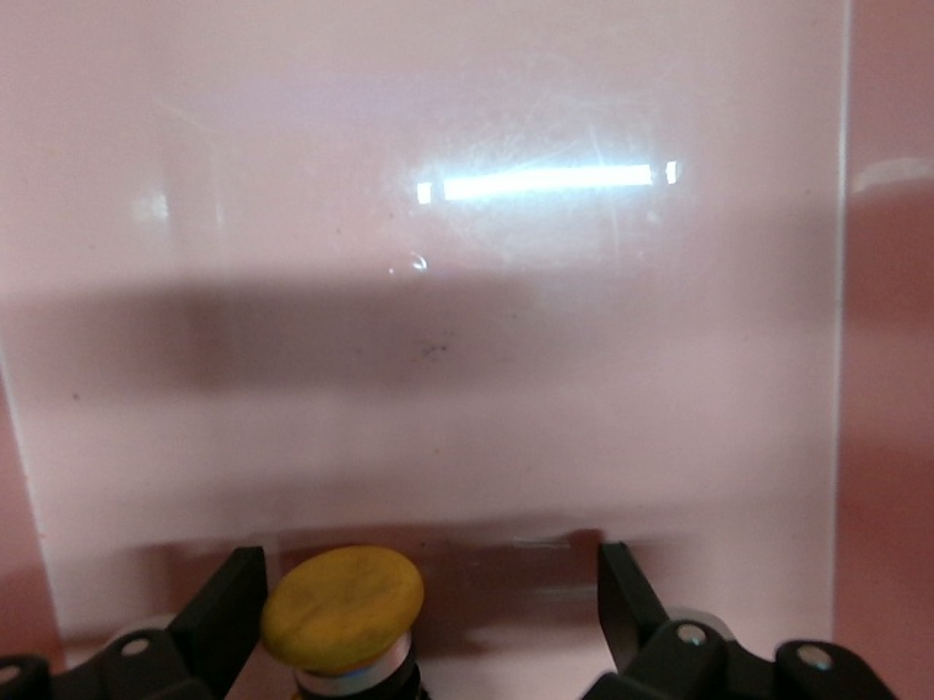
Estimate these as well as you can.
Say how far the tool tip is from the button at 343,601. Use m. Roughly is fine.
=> 0.04 metres.
